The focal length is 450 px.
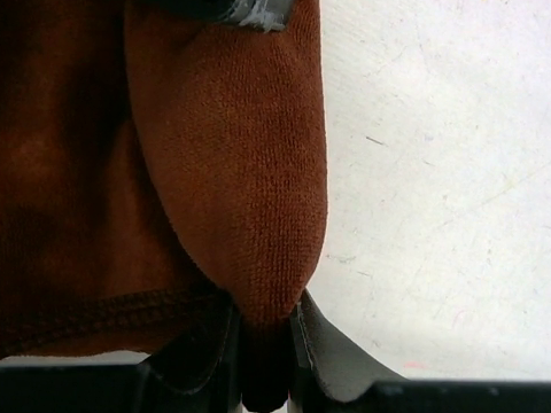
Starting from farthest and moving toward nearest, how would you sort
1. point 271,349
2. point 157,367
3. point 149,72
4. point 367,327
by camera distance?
point 367,327 → point 149,72 → point 271,349 → point 157,367

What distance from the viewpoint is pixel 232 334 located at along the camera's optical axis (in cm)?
9.7

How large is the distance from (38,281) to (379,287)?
151 millimetres

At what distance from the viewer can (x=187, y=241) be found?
126 millimetres

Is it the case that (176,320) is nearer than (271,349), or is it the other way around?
(271,349)

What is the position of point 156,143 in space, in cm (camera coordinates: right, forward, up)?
(-3.4, 13.0, 1.8)

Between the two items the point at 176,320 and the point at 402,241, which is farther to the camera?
the point at 402,241

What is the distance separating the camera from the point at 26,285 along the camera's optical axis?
0.14m

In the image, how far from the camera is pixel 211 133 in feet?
0.40

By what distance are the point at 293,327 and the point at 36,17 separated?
127 mm

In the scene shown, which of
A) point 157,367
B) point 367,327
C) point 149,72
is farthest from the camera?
point 367,327

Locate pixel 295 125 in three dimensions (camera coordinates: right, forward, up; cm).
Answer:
(0.5, 12.5, 2.2)

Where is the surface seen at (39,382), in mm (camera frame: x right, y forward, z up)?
(-18, 33, -13)

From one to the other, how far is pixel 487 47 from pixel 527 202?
0.09m

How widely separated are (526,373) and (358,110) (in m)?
0.19

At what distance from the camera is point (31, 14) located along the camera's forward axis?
145 mm

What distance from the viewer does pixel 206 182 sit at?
0.396 ft

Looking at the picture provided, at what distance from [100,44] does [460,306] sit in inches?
8.44

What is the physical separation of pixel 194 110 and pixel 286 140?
0.086 feet

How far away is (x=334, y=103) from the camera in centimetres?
21.0

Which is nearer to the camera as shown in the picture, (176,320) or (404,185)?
(176,320)

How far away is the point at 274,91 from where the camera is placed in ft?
0.41

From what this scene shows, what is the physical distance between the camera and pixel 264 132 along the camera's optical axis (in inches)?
4.78
